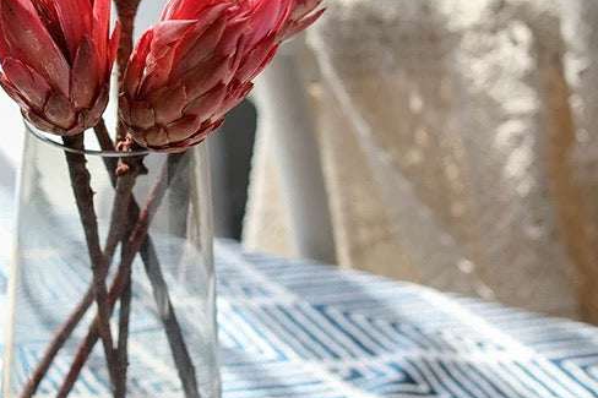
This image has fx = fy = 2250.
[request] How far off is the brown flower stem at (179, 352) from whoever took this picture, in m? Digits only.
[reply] 1.129
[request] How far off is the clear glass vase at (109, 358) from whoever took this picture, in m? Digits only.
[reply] 1.125
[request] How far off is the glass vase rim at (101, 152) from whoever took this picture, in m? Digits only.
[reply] 1.044
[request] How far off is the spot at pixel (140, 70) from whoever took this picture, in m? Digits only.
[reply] 0.994
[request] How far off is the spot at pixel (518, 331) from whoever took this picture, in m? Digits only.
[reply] 1.350
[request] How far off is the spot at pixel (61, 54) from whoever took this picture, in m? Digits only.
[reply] 0.980
